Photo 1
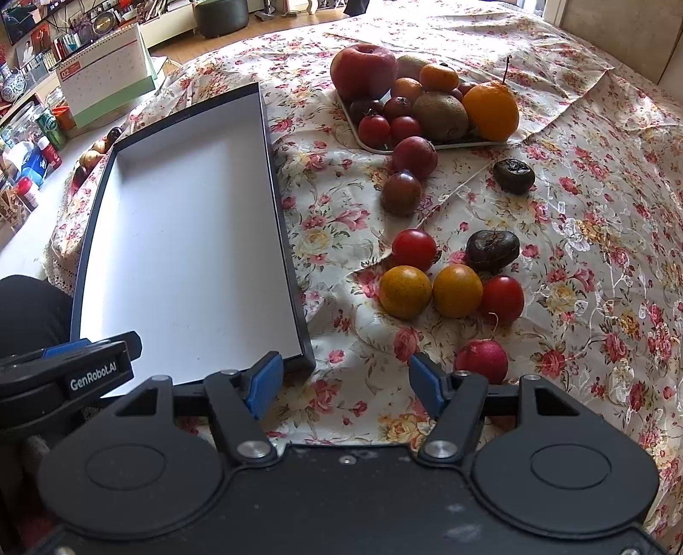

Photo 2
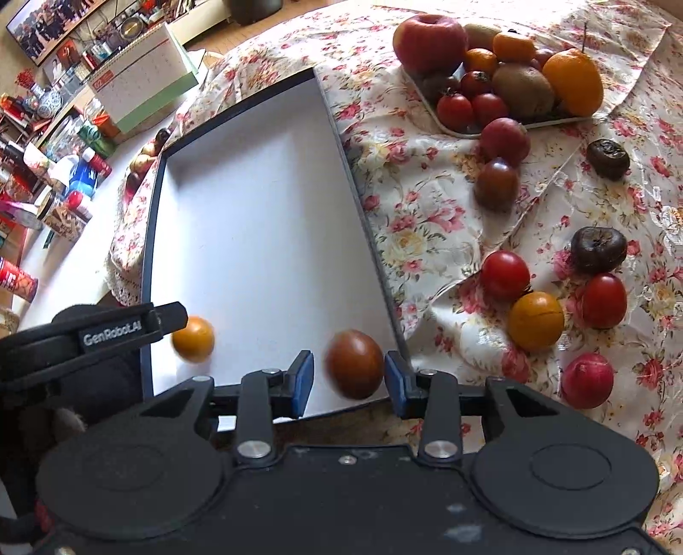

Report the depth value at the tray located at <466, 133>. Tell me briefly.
About 0.244m.
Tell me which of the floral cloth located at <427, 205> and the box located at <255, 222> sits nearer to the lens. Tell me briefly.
Should be the floral cloth.
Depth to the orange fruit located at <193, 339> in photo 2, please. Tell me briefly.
Close to 0.231m.
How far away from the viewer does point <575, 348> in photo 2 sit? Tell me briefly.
0.182m, roughly.
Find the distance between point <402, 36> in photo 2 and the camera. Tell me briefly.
Estimated at 0.227m.
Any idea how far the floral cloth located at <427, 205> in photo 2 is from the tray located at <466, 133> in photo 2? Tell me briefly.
Close to 0.081m.
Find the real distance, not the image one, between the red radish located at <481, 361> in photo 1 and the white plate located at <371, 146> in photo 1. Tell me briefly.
Around 0.223m, point to point.
